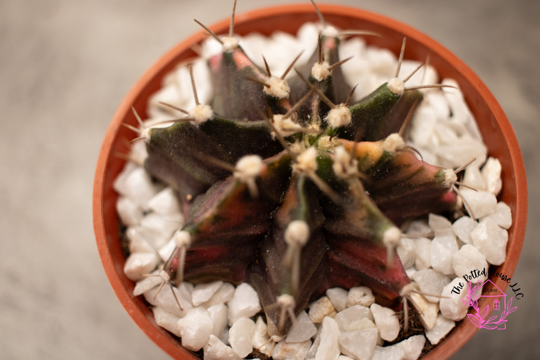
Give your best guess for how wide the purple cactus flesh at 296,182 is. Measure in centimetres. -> 5.6 centimetres or so.
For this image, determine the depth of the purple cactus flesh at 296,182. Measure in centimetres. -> It's roughly 8.8 centimetres from the lens.
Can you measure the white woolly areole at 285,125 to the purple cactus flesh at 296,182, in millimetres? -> About 11 millimetres.
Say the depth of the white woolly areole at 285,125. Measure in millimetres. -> Approximately 91 millimetres.
